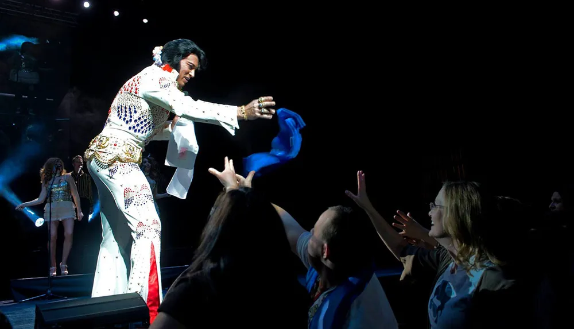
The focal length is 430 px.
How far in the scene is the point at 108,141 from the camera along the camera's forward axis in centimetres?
230

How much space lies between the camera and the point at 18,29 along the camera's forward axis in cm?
645

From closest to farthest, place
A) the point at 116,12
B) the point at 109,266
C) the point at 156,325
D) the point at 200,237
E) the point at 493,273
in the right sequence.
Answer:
the point at 156,325, the point at 200,237, the point at 493,273, the point at 109,266, the point at 116,12

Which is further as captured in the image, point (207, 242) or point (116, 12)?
point (116, 12)

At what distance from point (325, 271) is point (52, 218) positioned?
5717 millimetres

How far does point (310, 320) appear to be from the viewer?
133 centimetres

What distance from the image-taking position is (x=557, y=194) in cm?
302

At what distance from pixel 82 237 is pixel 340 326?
7083 millimetres

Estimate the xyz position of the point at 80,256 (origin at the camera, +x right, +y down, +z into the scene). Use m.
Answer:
(-3.38, 1.51, 7.05)

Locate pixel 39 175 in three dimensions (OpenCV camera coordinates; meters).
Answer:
(-4.00, 0.19, 7.00)

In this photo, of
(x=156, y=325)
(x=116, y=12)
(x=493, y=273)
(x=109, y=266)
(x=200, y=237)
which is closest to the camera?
(x=156, y=325)

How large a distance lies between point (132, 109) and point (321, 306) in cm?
157

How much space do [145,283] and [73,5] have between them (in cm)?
587

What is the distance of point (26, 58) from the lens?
6.61 metres

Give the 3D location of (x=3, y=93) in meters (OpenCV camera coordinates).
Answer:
(-4.26, -1.07, 6.50)

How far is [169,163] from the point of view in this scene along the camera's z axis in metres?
2.61

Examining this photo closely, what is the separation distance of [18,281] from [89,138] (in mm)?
3062

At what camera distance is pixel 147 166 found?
6.95 meters

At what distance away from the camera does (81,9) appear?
21.1 ft

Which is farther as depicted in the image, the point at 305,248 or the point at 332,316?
the point at 305,248

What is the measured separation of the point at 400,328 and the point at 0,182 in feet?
21.6

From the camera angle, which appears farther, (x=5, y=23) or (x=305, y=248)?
(x=5, y=23)

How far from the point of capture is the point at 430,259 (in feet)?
5.95
